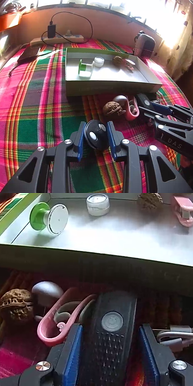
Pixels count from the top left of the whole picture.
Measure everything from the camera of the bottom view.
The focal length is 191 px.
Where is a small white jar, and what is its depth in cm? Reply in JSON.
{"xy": [98, 204], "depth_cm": 20.9}
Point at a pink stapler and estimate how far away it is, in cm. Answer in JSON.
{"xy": [184, 210], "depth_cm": 18.3}
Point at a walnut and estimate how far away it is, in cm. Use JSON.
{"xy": [17, 304], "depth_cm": 12.3}
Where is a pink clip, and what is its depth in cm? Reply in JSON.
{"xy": [60, 325], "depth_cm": 12.0}
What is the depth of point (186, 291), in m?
0.135
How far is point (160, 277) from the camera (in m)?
0.130
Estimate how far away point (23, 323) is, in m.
0.125
